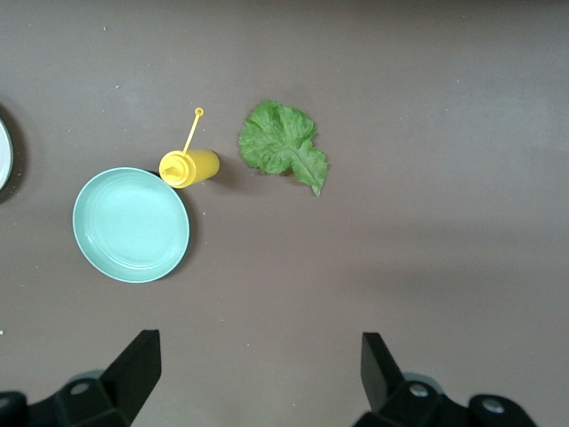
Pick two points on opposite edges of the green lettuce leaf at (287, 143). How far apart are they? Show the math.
True size ~ 14.2 cm
Opposite edges: (245, 125), (325, 160)
Size in pixels = sqrt((325 - 245)**2 + (160 - 125)**2) = 87 px
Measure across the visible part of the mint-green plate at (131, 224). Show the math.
True size ~ 20.0 cm
Opposite edges: (88, 182), (174, 268)
Size in pixels = sqrt((174 - 88)**2 + (268 - 182)**2) = 122 px
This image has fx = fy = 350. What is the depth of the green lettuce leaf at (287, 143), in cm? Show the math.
Distance from the camera = focal length * true size / size in pixels = 350 * 14.2 / 87 = 57.1 cm
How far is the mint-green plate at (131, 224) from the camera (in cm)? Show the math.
Distance from the camera = focal length * true size / size in pixels = 350 * 20.0 / 122 = 57.4 cm
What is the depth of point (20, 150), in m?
0.582
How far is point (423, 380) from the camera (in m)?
0.638
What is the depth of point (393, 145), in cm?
55.8
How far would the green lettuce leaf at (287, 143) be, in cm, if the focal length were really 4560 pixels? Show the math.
Distance from the camera = focal length * true size / size in pixels = 4560 * 14.2 / 87 = 744.3 cm
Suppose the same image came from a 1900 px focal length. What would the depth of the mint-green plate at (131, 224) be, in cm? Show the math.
Distance from the camera = focal length * true size / size in pixels = 1900 * 20.0 / 122 = 311.5 cm
